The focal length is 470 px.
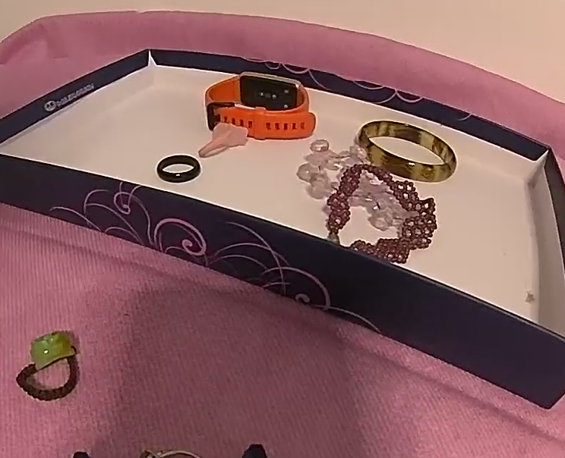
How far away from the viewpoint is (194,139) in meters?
0.273

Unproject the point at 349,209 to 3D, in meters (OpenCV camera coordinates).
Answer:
(0.032, -0.010, 0.224)

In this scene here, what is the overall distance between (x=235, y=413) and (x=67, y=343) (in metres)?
0.061

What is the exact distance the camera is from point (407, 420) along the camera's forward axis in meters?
0.135

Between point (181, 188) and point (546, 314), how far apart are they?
18.0cm

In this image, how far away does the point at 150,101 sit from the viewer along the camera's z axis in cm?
32.3

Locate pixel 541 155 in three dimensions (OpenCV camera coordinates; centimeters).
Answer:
(17.2, -5.8, 27.2)

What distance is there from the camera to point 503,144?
281 mm

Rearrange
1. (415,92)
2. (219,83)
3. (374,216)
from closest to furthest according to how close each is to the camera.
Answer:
(374,216) < (219,83) < (415,92)

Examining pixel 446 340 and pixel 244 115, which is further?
pixel 244 115

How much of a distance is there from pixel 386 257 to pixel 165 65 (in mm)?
243

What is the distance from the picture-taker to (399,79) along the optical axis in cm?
36.8

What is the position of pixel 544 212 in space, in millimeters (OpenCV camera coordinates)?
(154, -19, 243)

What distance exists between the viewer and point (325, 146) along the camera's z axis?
0.275m

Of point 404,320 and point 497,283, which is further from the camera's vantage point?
point 497,283

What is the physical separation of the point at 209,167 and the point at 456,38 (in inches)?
10.08

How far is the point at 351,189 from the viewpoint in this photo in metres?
0.216

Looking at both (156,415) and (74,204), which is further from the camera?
(74,204)

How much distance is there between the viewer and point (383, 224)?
0.214 metres

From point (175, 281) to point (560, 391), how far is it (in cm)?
15.0

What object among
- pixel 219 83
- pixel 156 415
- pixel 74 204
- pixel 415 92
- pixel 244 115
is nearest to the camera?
pixel 156 415

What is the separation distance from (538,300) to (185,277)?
0.520 ft

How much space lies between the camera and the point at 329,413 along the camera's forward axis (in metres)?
0.134
